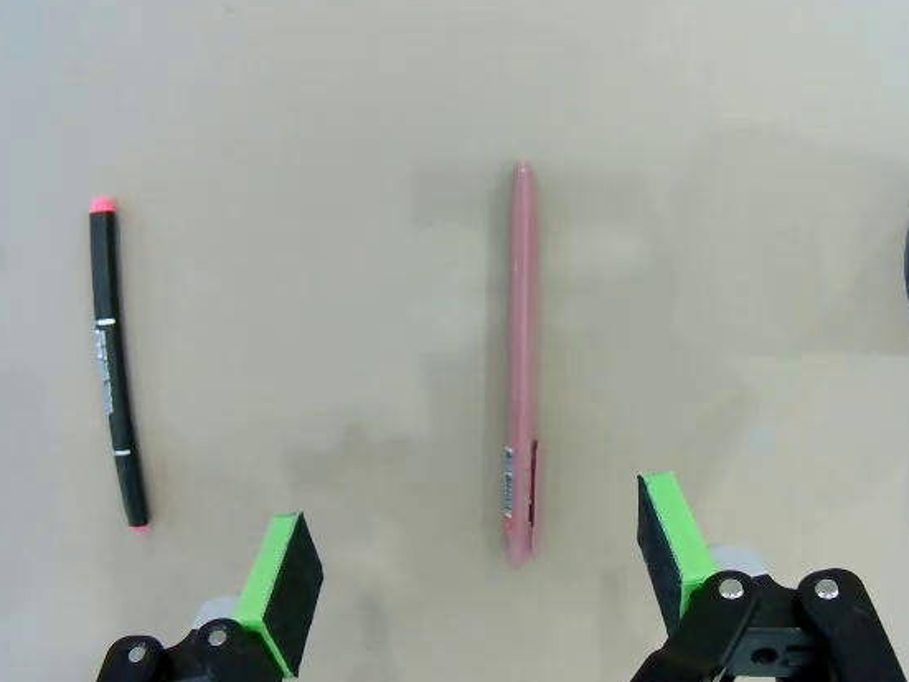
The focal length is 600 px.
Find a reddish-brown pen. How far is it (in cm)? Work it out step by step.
Location: (520, 365)
Edge pixels: (519, 562), (529, 166)
Size in the image = sqrt((529 - 519)^2 + (562 - 166)^2) = 396 px
Physical size ≈ 14.3 cm
Depth = focal length * physical size / size in the image = 600 * 14.3 / 396 = 21.7 cm
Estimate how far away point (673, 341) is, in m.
0.206
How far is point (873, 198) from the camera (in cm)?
19.5
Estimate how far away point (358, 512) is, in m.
0.218
